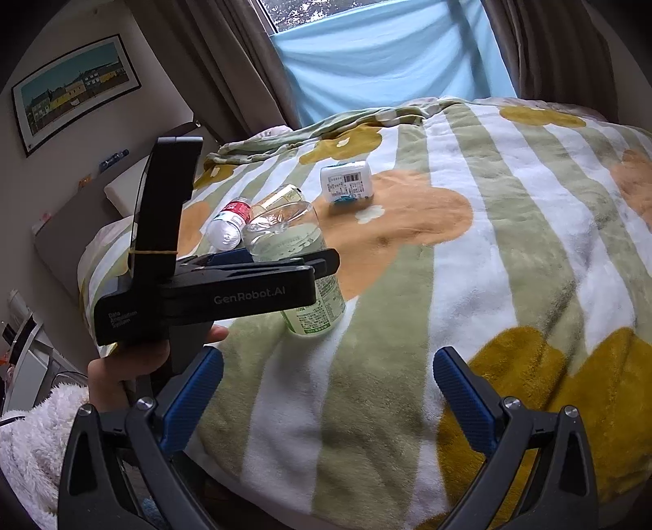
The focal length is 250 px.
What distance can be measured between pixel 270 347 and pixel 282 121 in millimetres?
1162

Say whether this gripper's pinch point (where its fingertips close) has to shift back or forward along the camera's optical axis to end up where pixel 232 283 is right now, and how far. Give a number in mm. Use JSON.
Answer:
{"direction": "back", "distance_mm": 19}

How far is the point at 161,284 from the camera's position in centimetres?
10.4

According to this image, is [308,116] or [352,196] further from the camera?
[308,116]

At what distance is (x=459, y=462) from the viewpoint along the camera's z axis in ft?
0.361

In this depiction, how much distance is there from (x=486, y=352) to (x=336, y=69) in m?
1.308

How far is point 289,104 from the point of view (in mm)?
1013

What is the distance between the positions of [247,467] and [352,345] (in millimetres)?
144

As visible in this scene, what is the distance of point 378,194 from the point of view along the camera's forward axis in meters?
0.379

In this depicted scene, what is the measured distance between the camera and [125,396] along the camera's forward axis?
4.31 inches

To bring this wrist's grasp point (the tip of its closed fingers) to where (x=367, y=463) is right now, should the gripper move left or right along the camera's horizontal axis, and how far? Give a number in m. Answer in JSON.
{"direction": "right", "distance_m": 0.027}

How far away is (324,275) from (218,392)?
0.522 feet

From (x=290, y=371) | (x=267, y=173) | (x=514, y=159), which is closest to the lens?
(x=290, y=371)

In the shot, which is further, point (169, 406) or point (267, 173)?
point (267, 173)

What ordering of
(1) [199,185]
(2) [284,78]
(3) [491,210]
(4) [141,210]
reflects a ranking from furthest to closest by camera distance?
(2) [284,78]
(1) [199,185]
(3) [491,210]
(4) [141,210]

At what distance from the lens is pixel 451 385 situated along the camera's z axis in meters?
0.094

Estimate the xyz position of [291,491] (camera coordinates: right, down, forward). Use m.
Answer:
(-0.027, 0.168, 0.143)

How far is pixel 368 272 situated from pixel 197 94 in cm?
142.4

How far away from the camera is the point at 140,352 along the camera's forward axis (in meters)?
0.108

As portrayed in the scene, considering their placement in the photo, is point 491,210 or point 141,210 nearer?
point 141,210

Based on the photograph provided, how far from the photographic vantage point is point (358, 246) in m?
0.295

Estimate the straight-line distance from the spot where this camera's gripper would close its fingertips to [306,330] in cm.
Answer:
9.5

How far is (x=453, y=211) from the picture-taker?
271 mm

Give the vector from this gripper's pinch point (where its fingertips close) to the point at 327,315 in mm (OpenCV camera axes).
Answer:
(0, -5, 89)

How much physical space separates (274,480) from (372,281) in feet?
0.675

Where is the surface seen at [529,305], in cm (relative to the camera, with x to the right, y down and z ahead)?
(15.4, 2.0, 14.4)

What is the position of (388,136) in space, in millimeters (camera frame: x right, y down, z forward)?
(157, -362, 551)
